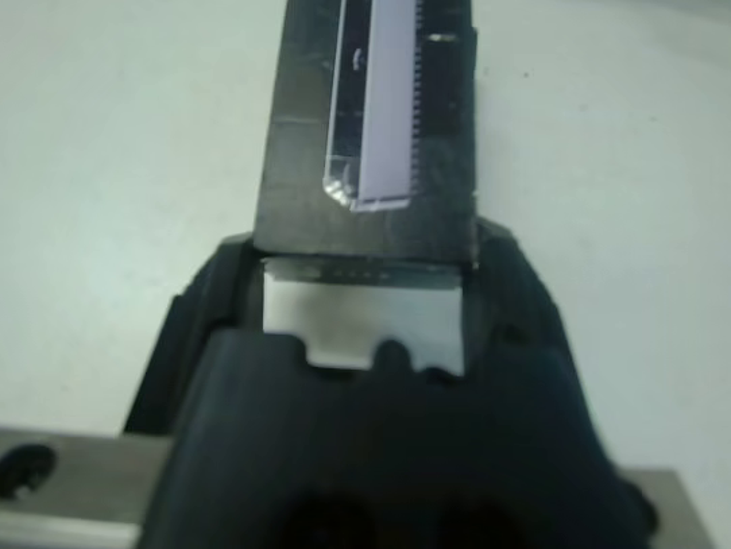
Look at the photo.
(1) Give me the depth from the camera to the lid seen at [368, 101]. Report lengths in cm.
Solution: Roughly 10 centimeters from the viewpoint.
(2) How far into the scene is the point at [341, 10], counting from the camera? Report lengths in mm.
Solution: Roughly 108 millimeters from the viewpoint.
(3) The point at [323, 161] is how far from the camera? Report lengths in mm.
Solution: Looks like 97 millimeters.
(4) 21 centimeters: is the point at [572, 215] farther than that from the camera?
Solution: No.
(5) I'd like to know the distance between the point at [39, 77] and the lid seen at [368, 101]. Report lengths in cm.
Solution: Estimated: 17 centimeters.
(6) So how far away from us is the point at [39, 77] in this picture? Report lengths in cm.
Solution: Roughly 17 centimeters.
